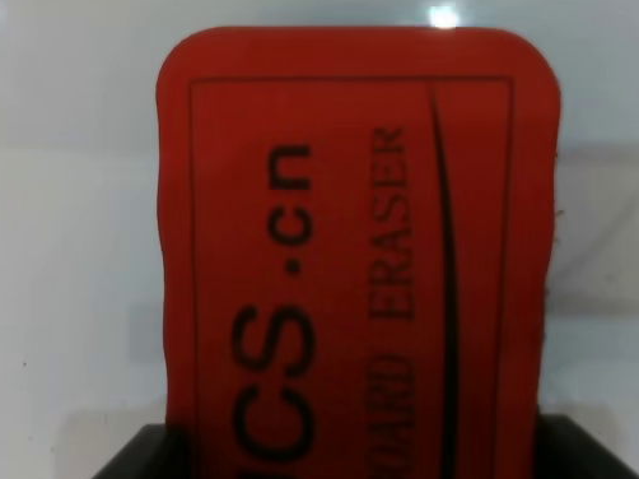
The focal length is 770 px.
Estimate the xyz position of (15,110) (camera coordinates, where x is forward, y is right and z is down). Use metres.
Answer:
(0.134, -0.052, -0.022)

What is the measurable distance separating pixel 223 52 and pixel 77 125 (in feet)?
0.143

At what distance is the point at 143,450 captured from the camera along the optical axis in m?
0.098

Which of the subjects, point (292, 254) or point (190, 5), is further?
point (190, 5)

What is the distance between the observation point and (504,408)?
0.100 meters

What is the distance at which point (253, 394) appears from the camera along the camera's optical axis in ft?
0.341

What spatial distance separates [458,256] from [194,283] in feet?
0.116

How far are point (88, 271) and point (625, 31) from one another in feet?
0.329

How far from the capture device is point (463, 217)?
9.9 cm

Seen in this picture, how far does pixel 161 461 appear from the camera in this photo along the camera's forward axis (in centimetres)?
9.6

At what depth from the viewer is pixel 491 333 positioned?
0.100m

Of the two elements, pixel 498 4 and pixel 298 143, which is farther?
pixel 498 4

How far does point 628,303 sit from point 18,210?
108 millimetres

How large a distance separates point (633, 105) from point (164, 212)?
80mm

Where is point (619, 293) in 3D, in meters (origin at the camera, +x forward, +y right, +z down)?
(0.135, 0.052, 0.009)

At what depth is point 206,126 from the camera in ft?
0.336

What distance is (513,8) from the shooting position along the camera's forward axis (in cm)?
12.9

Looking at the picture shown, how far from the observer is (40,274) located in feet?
0.454

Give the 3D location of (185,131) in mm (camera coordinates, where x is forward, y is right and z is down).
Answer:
(103, -18, -14)

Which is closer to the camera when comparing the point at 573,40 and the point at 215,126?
the point at 215,126

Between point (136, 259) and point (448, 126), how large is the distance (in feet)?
0.212
